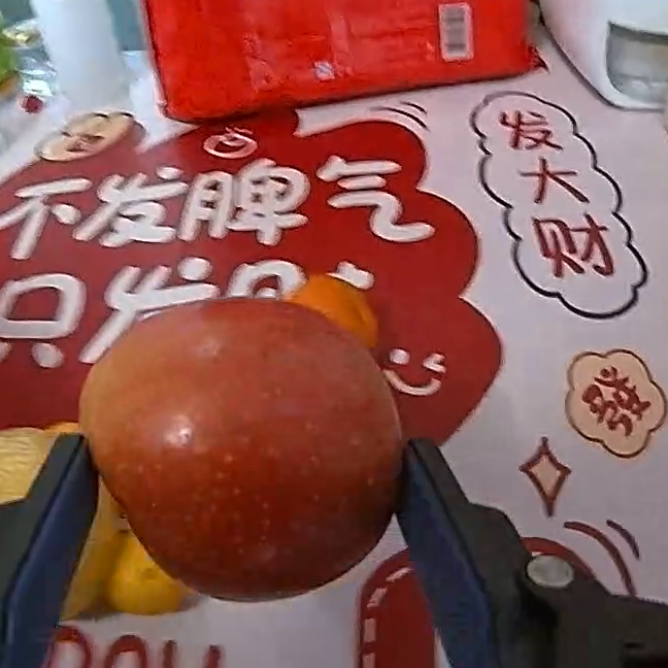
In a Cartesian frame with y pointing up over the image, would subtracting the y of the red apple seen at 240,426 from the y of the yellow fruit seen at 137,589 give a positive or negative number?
negative
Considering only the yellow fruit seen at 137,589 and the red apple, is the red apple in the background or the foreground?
the foreground
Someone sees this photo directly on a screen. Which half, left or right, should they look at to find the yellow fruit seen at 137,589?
left
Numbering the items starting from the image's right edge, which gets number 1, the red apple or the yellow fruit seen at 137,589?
the red apple
